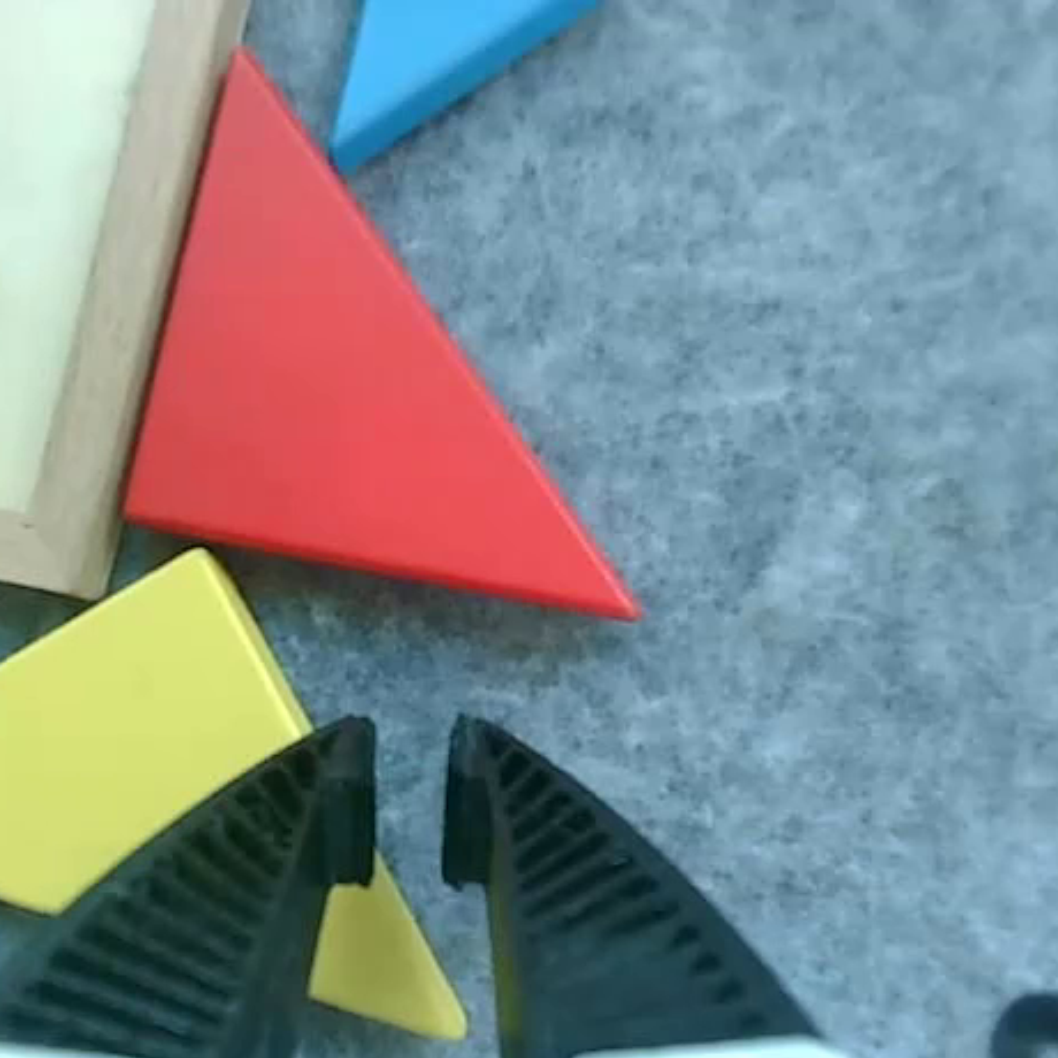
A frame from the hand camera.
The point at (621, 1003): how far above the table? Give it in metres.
0.048

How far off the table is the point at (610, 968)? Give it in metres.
0.045

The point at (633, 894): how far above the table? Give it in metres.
0.036

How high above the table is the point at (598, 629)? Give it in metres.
0.000

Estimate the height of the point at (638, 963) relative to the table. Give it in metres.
0.044

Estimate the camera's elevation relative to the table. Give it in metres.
0.135

